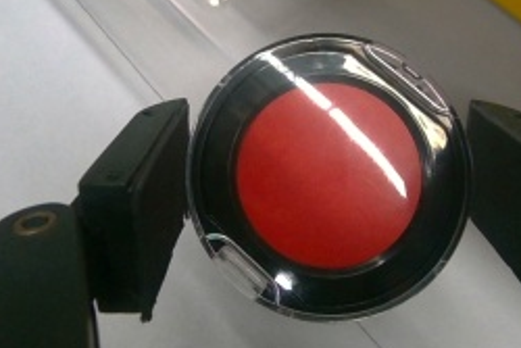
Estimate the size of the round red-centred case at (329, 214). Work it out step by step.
Actual size ≈ 5.1 cm
Endpoints: (329, 36), (329, 319)
Size in the image = 319 − 36 = 283 px
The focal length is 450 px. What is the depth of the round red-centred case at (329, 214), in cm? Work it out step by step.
Distance = focal length × actual size / size in the image = 450 × 5.1 / 283 = 8.1 cm
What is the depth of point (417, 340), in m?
0.146
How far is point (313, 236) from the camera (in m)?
0.080
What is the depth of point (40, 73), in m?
0.190
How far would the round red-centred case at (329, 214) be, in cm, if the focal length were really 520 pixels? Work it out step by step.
Distance = focal length × actual size / size in the image = 520 × 5.1 / 283 = 9.4 cm
